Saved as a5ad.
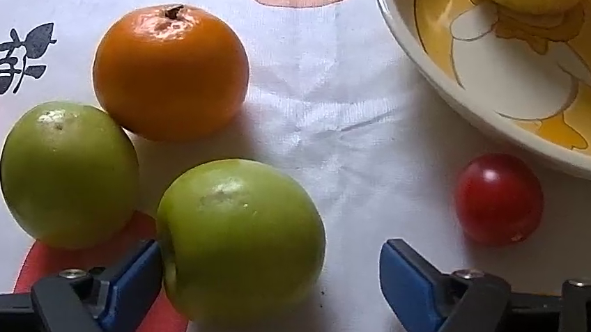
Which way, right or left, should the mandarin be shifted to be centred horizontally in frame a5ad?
right

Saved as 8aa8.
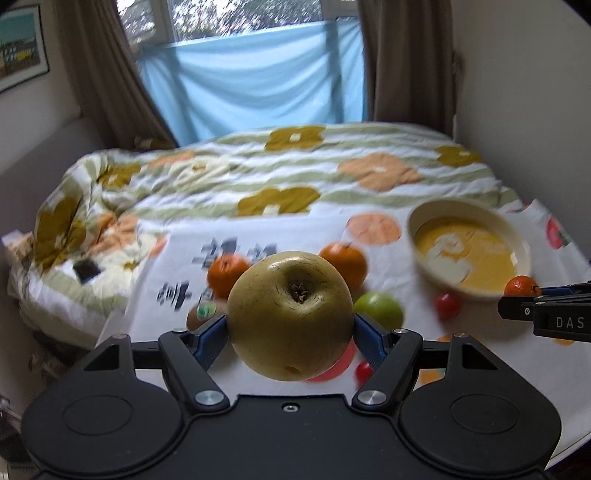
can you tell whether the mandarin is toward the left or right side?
right

